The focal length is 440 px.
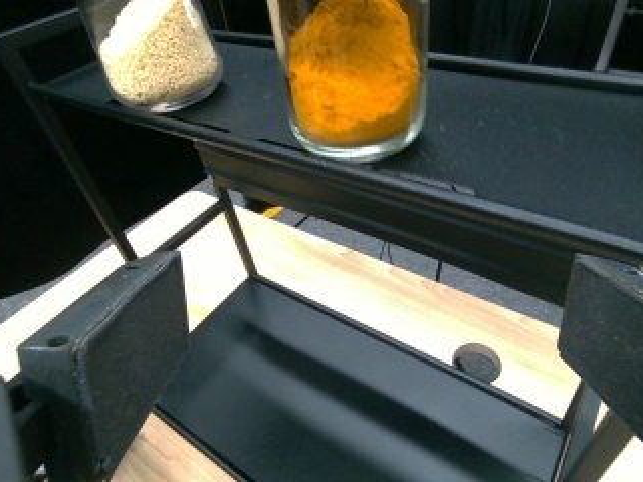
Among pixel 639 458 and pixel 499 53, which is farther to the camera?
pixel 499 53

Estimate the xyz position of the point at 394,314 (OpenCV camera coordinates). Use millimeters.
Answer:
(82, 81, 483)

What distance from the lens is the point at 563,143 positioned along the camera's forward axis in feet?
0.571

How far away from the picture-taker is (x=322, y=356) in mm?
441

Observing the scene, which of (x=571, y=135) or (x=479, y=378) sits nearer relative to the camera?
(x=571, y=135)

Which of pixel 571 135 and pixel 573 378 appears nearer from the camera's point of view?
pixel 571 135

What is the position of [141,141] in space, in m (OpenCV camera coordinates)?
(-0.537, -0.298, 1.319)

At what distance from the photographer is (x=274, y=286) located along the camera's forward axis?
0.517 m

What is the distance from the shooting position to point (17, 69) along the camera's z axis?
0.292 meters

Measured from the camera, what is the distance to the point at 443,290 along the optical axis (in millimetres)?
501

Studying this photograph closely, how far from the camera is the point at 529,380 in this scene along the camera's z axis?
15.98 inches

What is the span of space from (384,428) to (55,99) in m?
0.353

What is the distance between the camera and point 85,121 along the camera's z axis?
1.182 meters

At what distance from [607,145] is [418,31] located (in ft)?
0.289

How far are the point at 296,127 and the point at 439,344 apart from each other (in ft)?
1.093

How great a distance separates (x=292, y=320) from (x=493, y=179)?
350mm

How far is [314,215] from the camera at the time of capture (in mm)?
381
